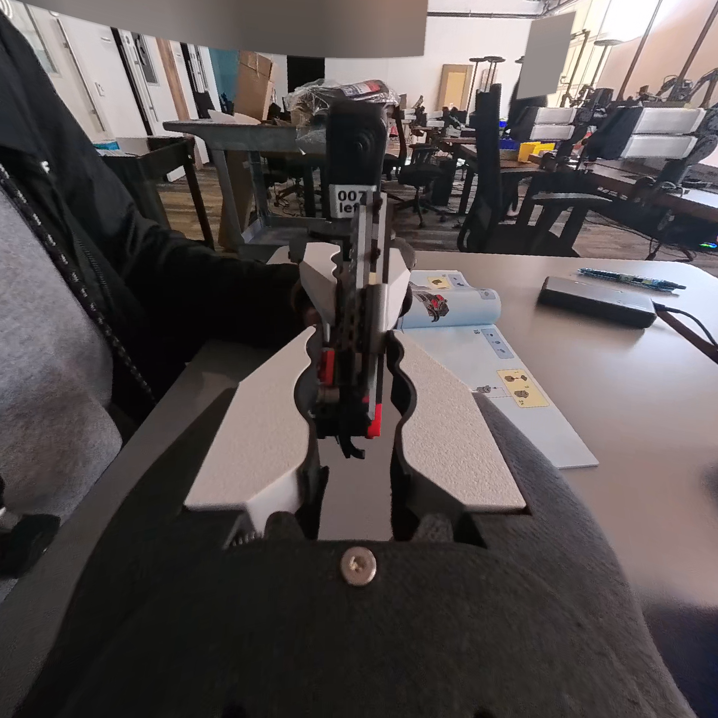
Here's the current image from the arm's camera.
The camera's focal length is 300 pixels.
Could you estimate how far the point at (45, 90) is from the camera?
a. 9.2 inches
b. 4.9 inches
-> a
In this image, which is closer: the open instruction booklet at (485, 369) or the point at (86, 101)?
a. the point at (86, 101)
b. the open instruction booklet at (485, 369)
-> b
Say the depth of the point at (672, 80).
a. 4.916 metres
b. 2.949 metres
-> b
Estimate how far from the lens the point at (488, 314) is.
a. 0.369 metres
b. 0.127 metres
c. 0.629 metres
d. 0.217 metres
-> a
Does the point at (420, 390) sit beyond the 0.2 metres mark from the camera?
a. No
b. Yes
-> a
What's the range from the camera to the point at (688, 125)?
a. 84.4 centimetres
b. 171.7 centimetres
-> a
